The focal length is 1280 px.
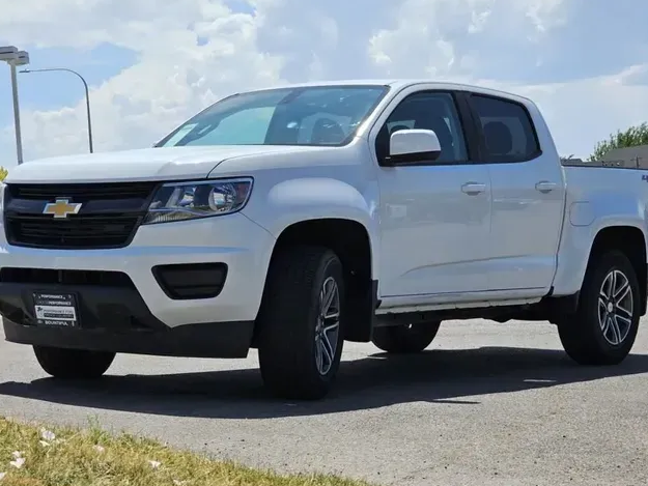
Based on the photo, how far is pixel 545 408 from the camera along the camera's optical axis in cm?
721

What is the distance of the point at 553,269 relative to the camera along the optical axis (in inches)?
356

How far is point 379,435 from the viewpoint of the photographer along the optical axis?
6.10 meters

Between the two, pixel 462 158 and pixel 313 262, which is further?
pixel 462 158

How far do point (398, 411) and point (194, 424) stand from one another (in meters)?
1.21

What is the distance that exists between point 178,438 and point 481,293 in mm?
3199

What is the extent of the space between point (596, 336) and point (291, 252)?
3.36 m

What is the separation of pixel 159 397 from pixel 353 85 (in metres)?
2.44

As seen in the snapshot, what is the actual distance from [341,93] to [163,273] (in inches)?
82.4

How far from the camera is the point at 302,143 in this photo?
7588 mm

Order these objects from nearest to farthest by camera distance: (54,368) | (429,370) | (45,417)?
(45,417) < (54,368) < (429,370)

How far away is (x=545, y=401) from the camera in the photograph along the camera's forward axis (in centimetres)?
750

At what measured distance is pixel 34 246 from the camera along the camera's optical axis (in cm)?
700

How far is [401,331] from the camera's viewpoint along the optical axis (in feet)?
34.3

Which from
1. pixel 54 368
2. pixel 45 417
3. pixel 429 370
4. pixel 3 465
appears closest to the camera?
pixel 3 465

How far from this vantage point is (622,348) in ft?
32.0

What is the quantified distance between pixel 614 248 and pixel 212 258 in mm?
4453

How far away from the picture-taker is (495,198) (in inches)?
331

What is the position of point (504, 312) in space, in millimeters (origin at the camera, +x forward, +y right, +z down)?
(9173, 1293, 498)

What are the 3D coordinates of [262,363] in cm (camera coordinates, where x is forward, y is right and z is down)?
(695, -33, 65)

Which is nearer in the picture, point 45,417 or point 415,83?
point 45,417

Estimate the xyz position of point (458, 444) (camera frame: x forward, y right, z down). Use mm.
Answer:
(6015, 633, 945)

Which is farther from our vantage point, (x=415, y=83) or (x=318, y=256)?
(x=415, y=83)
